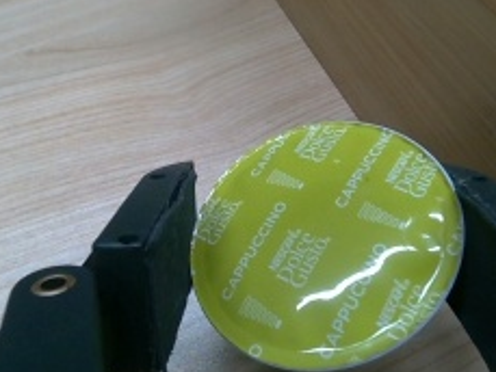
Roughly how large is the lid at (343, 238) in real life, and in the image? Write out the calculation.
Physical size ≈ 4.6 cm
Edges: (198, 297), (455, 194)
Apparent size = √((455 - 198)² + (297 - 194)²) = 277 px
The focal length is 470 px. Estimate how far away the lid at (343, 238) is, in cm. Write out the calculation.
Depth = focal length × physical size / apparent size = 470 × 4.6 / 277 = 7.8 cm
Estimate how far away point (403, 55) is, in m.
0.126
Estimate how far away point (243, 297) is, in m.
0.076
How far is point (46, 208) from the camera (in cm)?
15.1
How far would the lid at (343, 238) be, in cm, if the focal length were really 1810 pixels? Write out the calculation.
Depth = focal length × physical size / apparent size = 1810 × 4.6 / 277 = 30.1 cm
